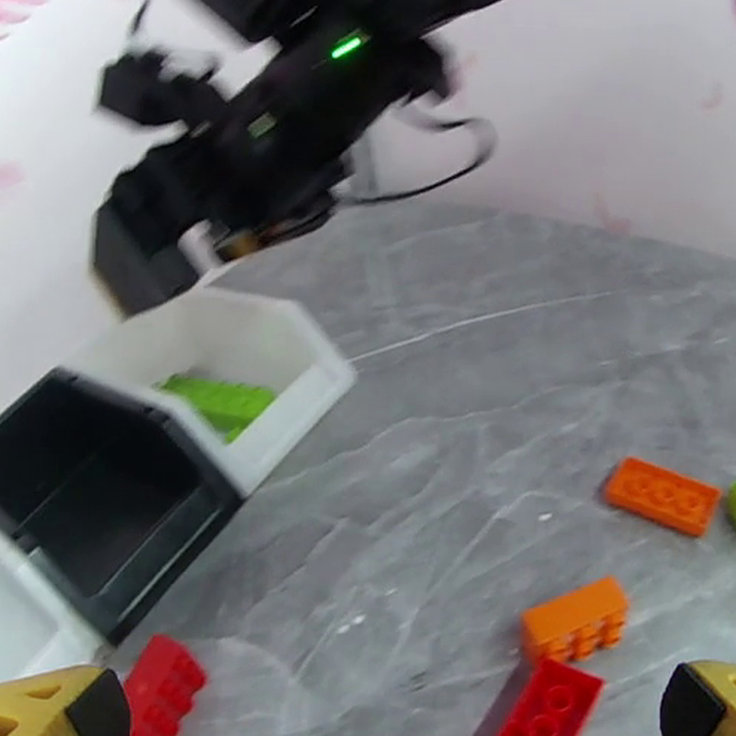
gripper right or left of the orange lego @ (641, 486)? left
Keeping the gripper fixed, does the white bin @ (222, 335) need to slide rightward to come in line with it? yep
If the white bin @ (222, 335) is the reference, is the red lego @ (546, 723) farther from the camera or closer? closer
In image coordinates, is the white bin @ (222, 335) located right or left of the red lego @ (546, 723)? left
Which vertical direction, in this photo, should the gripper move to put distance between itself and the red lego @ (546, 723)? up
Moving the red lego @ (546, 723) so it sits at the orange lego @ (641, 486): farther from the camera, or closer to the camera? farther
